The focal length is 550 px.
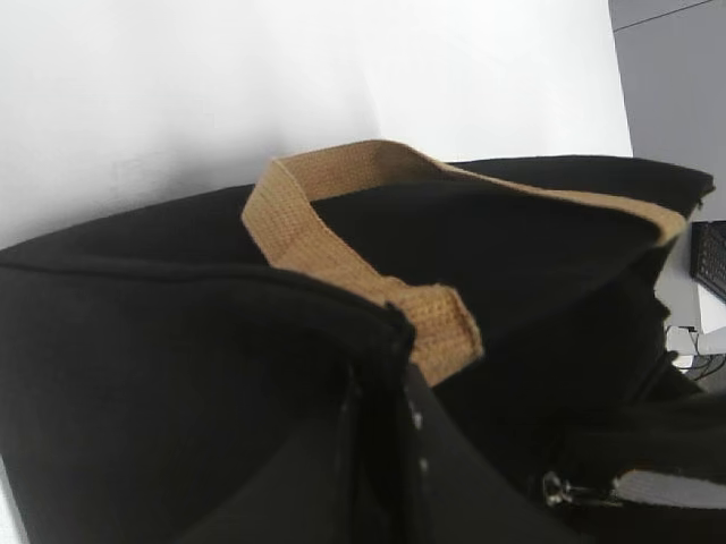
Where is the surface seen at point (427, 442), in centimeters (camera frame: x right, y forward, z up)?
(0.9, 8.4, -2.8)

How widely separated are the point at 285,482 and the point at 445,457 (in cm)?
2.3

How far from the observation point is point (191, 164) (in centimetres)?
23.4

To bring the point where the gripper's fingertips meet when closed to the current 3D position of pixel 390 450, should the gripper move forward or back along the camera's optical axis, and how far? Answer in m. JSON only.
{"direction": "back", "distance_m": 0.031}

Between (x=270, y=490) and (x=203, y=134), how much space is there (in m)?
0.193

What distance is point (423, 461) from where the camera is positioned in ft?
0.260

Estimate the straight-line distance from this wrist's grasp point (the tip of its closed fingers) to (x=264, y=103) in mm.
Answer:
180

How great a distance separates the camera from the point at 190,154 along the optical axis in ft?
0.767

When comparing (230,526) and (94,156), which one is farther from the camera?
(94,156)

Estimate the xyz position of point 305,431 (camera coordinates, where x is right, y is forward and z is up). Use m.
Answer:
(-0.010, 0.089, -0.028)

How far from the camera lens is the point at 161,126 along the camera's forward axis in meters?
0.226

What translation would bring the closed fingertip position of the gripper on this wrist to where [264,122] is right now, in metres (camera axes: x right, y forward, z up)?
(-0.049, 0.139, 0.095)

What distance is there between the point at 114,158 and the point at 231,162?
0.050m

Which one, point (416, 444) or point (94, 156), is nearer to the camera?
point (416, 444)

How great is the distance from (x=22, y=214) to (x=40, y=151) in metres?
0.023

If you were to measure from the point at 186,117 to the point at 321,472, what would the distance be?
192mm

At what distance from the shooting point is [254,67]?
0.838ft

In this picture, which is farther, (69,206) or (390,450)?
(69,206)

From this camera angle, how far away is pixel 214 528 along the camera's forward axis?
64 mm

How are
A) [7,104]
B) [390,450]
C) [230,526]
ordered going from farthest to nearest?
[7,104]
[390,450]
[230,526]

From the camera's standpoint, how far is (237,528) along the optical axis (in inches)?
2.44

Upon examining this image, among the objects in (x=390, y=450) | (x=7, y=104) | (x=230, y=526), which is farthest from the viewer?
(x=7, y=104)

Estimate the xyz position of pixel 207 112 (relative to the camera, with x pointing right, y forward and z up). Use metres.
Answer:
(-0.068, 0.239, 0.061)

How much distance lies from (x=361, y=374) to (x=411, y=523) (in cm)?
3.6

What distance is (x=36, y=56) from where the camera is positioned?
0.643 feet

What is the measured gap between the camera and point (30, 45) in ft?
0.638
